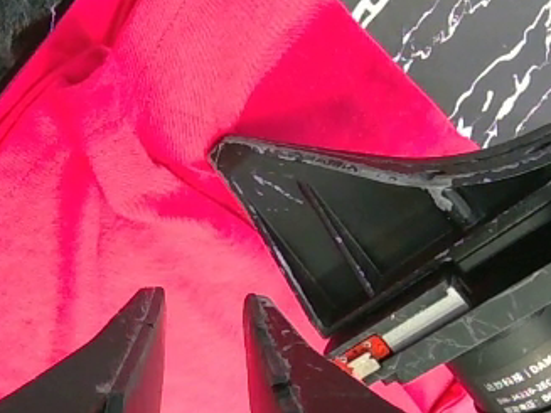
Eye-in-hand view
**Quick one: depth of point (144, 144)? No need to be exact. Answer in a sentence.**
Looking through the camera, point (144, 144) is about 23 centimeters away.

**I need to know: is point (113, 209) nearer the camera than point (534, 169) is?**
no

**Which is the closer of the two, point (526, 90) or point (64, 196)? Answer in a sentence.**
In the depth comparison of point (526, 90) and point (64, 196), the closer one is point (64, 196).

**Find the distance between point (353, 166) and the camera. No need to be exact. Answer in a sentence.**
The camera sees point (353, 166) at a depth of 23 centimeters.

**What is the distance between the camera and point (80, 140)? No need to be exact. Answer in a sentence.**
Relative to the camera, point (80, 140) sits at a depth of 21 centimeters.

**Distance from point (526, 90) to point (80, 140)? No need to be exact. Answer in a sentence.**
The actual distance between point (80, 140) and point (526, 90) is close to 26 centimeters.

